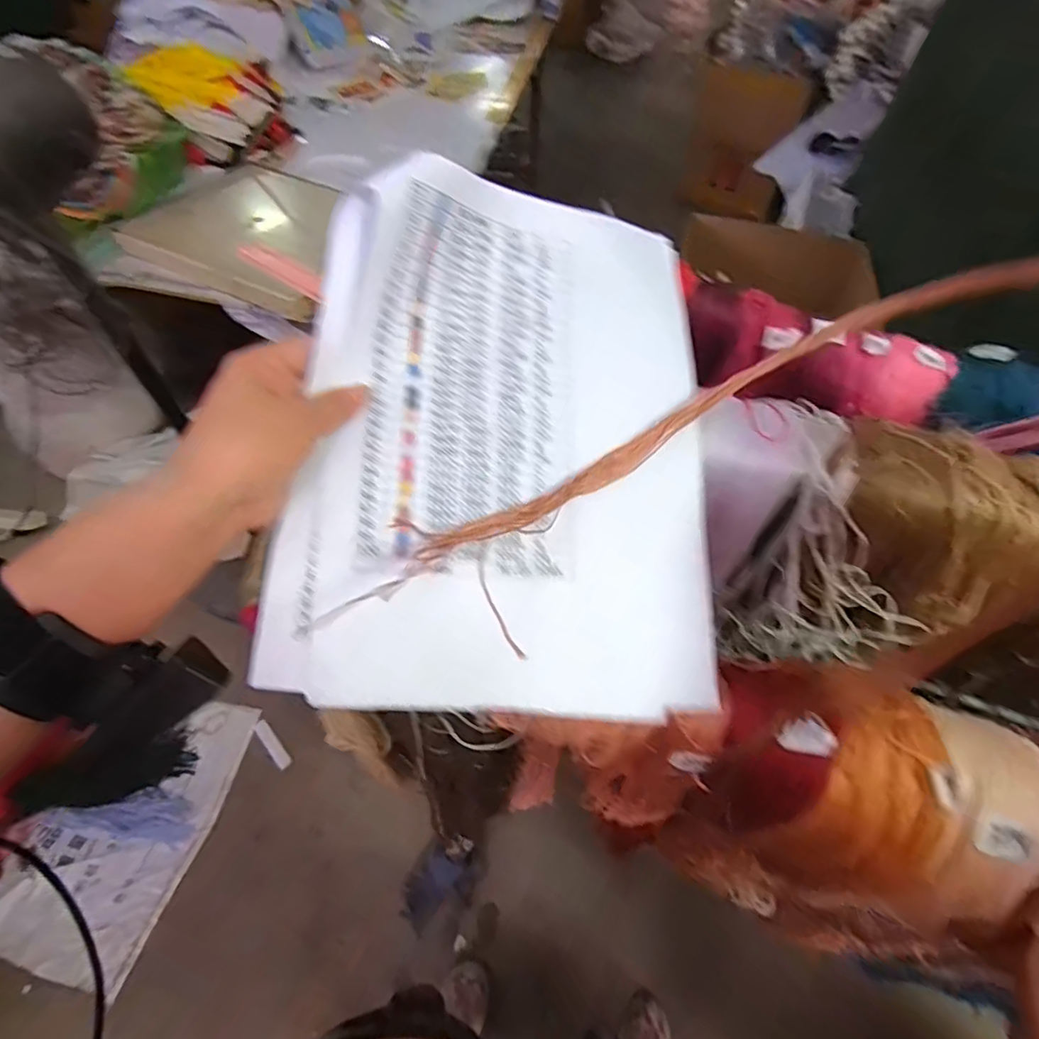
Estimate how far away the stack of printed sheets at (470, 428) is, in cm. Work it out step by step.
Endpoints: (432, 153), (432, 709)
Real span: about 30.2 cm
Span in the image = 709 - 153 = 556 px
Focal length: about 560 px
Distance from the camera = focal length * real span / span in the image = 560 * 30.2 / 556 = 30.4 cm
